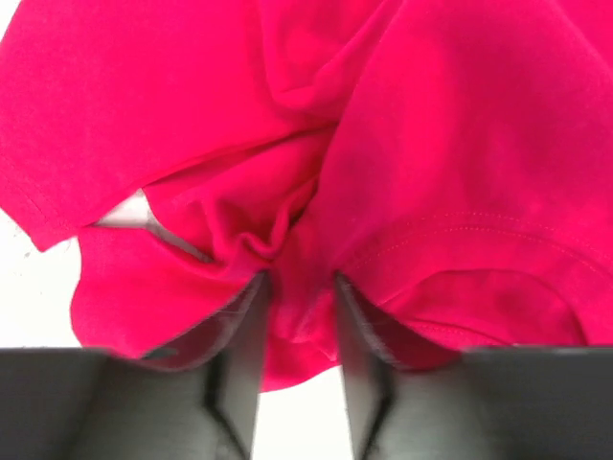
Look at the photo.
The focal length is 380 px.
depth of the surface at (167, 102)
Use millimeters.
149
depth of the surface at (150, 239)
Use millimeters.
173
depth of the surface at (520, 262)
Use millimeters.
144
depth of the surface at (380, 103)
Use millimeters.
130
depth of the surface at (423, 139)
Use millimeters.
134
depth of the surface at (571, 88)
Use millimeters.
121
